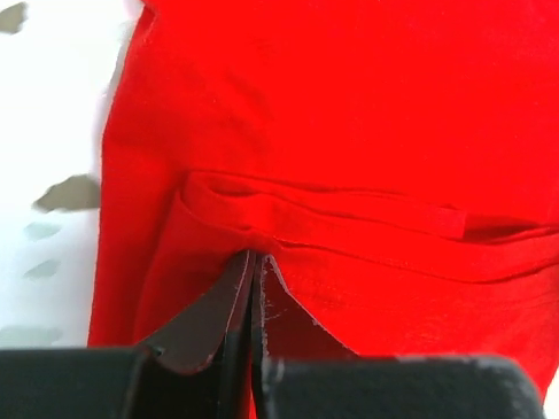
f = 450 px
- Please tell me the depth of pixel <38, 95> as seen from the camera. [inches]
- 4.5 inches
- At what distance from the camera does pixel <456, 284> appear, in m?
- 0.202 meters
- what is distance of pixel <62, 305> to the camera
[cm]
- 13.4 centimeters
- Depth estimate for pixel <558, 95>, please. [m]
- 0.201 meters
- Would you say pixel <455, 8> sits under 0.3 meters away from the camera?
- yes
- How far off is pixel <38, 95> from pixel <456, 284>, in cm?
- 17.8 centimeters
